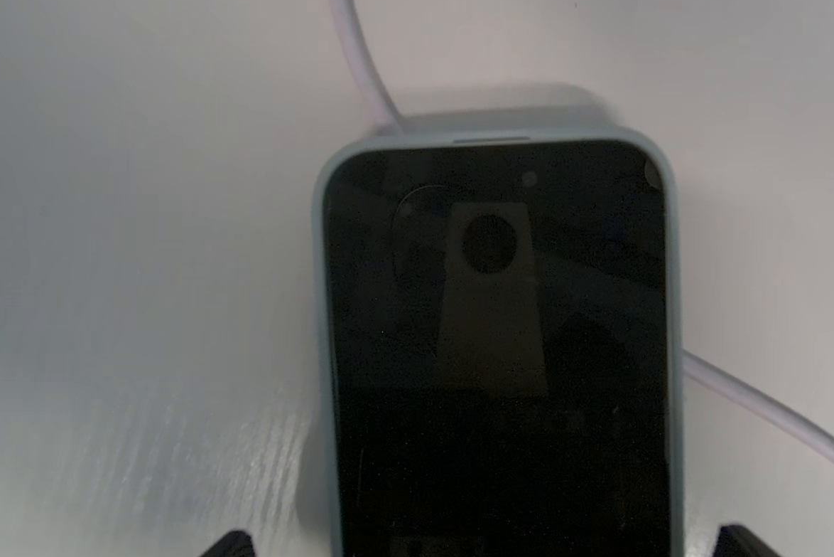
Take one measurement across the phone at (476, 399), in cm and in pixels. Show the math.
True size ≈ 6.9 cm
Opposite edges: (327, 405), (679, 392)
Apparent size = √((679 − 327)² + (405 − 392)²) = 352 px
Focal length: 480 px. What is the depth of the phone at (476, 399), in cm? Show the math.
Depth = focal length × true size / apparent size = 480 × 6.9 / 352 = 9.4 cm
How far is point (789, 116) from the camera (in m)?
0.109
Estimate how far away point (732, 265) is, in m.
0.110
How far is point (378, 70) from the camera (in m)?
0.106
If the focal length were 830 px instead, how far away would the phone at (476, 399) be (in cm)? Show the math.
Depth = focal length × true size / apparent size = 830 × 6.9 / 352 = 16.3 cm
